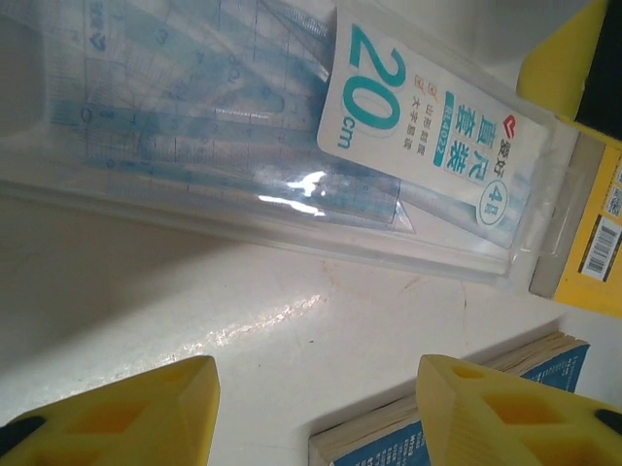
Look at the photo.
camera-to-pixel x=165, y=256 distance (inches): 4.4
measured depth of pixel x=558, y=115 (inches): 4.7
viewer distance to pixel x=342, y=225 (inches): 5.5
